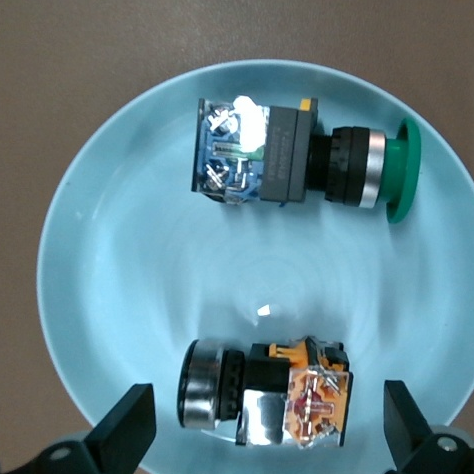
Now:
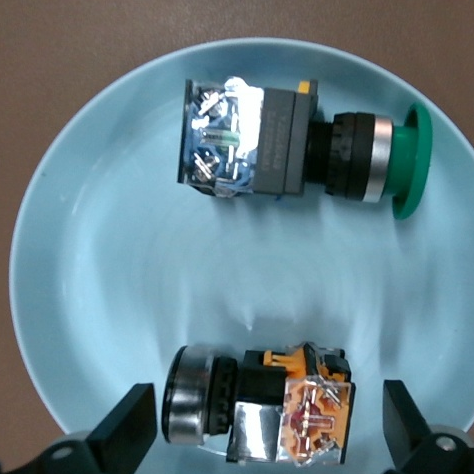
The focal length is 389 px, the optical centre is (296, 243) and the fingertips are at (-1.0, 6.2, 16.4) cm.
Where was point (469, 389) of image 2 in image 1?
[458, 378]
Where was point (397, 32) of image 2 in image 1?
[390, 51]
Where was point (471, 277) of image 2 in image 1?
[459, 276]
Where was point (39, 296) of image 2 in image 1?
[62, 294]
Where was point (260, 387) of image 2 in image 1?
[266, 376]
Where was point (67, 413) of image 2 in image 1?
[88, 401]
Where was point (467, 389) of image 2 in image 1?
[456, 378]
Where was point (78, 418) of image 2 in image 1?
[98, 405]
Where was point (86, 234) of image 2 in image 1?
[105, 237]
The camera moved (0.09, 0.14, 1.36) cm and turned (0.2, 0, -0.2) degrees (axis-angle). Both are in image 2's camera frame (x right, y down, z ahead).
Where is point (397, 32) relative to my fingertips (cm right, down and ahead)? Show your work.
Same point in image 1: (390, 51)
Lens distortion: small
Without the rotation = (390, 51) rotated by (-0.2, 0, 0.2) degrees = (391, 53)
Disparity in y = 53 − 32 = 21 px
Pixels from centre = 53 − 243 = -190 px
Depth = (focal length × move down − pixels from centre × move ahead) / disparity = (389 × 0.14 − (-190) × 1.36) / 21 = (54.46 − (-258.4)) / 21 = 312.86 / 21 = 14.9 cm
Right of the camera = (x − centre x) × depth / focal length = (397 − 296) × 14.9 / 389 = 3.9 cm
Down from the camera = (y − centre y) × depth / focal length = (32 − 243) × 14.9 / 389 = -8.1 cm
Offset = (right, down, depth) − fingertips = (3.9, -8.1, 14.9) − (-1.0, 6.2, 16.4) = (4.9, -14.3, -1.5) cm
Is that point where the fingertips would close? no
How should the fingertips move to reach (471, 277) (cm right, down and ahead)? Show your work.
Same point in image 1: (459, 276)
Lens distortion: small
Without the rotation = (459, 276) rotated by (-0.2, 0, 0.2) degrees = (459, 278)
Disparity in x = 459 − 471 = -12 px
Pixels from centre = 459 − 296 = 163 px
Depth = (focal length × move right − pixels from centre × move ahead) / disparity = (389 × 0.09 − 163 × 1.36) / (-12) = (35.01 − 221.68) / (-12) = -186.67 / (-12) = 15.6 cm
Right of the camera = (x − centre x) × depth / focal length = (471 − 296) × 15.6 / 389 = 7.0 cm
Down from the camera = (y − centre y) × depth / focal length = (277 − 243) × 15.6 / 389 = 1.4 cm
Offset = (right, down, depth) − fingertips = (7.0, 1.4, 15.6) − (-1.0, 6.2, 16.4) = (8.0, -4.8, -0.8) cm
Is that point where the fingertips would close? no
